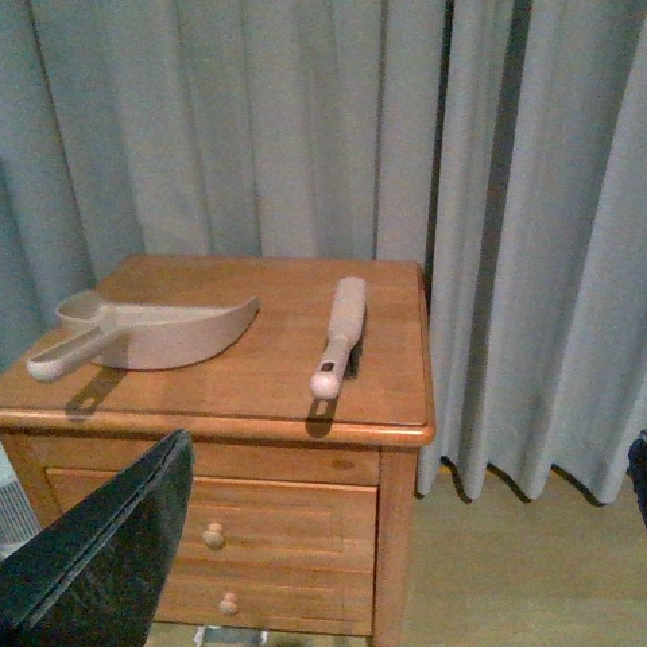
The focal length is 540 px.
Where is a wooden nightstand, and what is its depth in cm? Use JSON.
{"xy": [297, 538], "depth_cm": 62.2}
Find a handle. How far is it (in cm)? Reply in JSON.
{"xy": [62, 357], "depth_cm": 45.8}
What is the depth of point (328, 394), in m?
0.427
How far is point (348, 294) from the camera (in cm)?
61.3
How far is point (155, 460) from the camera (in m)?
0.088
